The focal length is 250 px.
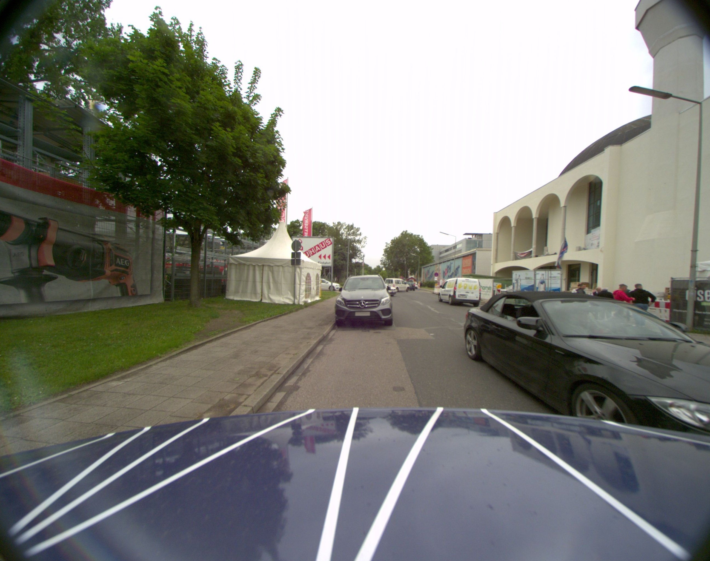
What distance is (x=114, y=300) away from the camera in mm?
8457

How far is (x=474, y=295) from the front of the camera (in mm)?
14754

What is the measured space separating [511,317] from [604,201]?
871 inches

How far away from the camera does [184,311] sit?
882cm

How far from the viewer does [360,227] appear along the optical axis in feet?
241

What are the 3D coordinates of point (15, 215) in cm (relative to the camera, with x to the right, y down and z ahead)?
(-834, -165, 610)

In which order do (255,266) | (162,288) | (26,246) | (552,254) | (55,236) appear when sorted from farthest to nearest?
1. (552,254)
2. (255,266)
3. (162,288)
4. (55,236)
5. (26,246)

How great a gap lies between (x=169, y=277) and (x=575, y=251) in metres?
31.4

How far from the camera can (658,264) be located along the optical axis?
14.7 metres

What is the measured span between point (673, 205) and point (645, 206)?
5.58 feet

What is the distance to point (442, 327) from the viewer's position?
28.7 ft

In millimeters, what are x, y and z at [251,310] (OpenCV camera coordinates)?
(-4446, 1152, 10570)

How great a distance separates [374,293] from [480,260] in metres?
38.1

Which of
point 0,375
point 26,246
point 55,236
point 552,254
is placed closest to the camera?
point 0,375

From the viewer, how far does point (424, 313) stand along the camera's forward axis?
12.4 metres

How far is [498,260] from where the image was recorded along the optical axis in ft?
116

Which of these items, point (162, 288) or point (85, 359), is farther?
point (162, 288)

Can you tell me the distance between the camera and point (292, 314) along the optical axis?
10653mm

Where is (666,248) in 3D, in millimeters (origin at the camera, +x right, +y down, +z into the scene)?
(18062, -1995, 14526)

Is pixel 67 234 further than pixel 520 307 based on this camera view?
Yes

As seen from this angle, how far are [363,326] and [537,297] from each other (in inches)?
556

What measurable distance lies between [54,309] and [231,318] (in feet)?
14.4

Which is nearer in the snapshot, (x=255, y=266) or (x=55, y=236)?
(x=55, y=236)
